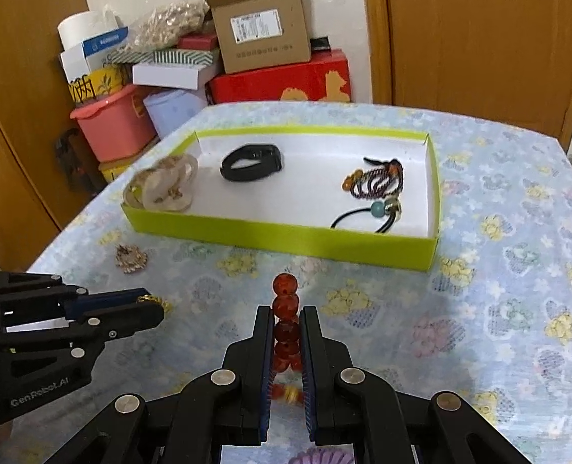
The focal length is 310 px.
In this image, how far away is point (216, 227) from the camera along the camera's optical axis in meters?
0.241

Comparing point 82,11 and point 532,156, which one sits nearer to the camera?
point 532,156

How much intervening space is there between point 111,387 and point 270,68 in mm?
824

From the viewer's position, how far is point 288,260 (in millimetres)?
231

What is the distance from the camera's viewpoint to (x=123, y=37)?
795 mm

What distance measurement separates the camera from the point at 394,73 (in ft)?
2.827

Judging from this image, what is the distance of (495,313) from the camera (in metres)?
0.166

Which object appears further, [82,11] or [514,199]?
[82,11]

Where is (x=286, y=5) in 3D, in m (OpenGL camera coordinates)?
(0.002, 0.589, -0.654)

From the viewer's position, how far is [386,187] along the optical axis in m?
0.262

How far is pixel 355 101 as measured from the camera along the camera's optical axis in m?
0.978

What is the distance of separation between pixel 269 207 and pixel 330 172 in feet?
0.244

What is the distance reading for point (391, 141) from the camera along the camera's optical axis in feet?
0.969

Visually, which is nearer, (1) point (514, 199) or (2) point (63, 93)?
(1) point (514, 199)

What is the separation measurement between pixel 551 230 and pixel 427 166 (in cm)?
13.8

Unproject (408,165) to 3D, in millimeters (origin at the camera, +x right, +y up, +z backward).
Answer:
(123, 68, -294)

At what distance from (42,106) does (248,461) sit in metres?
1.000
